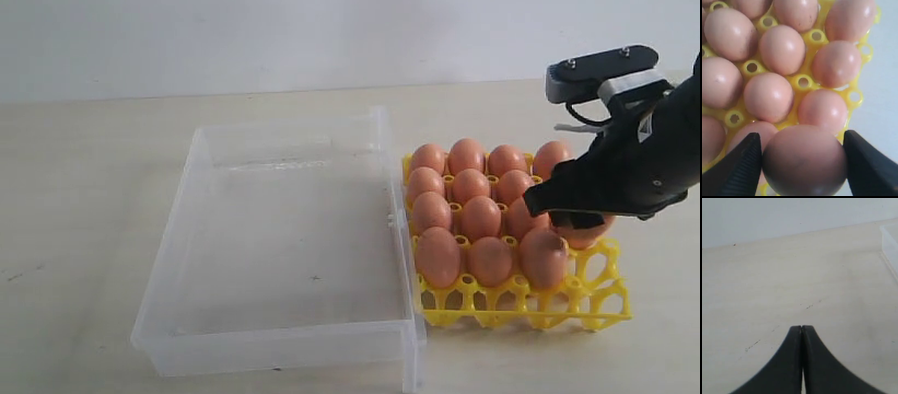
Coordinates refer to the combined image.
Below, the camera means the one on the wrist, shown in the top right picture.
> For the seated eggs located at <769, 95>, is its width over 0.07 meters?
No
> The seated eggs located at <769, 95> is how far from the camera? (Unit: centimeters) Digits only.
15.7
